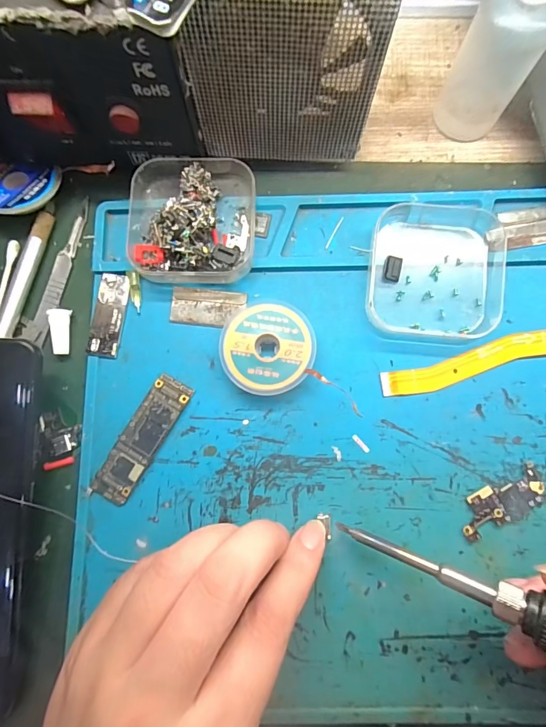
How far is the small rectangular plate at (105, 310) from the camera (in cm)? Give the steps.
Opposite edges: (118, 274), (99, 356)
Physical size ≈ 4.4 cm
Size in pixels = √((118 − 99)² + (356 − 274)²) = 84 px
Focal length ≈ 390 px
Distance = focal length × physical size / size in pixels = 390 × 4.4 / 84 = 20.4 cm
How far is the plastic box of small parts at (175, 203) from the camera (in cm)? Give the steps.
Opposite edges: (128, 221), (255, 221)
Physical size ≈ 6.5 cm
Size in pixels = 255 − 128 = 127 px
Distance = focal length × physical size / size in pixels = 390 × 6.5 / 127 = 20.0 cm
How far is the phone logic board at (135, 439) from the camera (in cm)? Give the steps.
Opposite edges: (177, 381), (104, 498)
Physical size ≈ 6.8 cm
Size in pixels = √((177 − 104)² + (498 − 381)²) = 138 px
Distance = focal length × physical size / size in pixels = 390 × 6.8 / 138 = 19.2 cm
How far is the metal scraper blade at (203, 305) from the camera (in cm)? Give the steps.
Opposite edges: (171, 300), (244, 307)
Physical size ≈ 3.8 cm
Size in pixels = √((244 − 171)² + (307 − 300)²) = 73 px
Distance = focal length × physical size / size in pixels = 390 × 3.8 / 73 = 20.3 cm
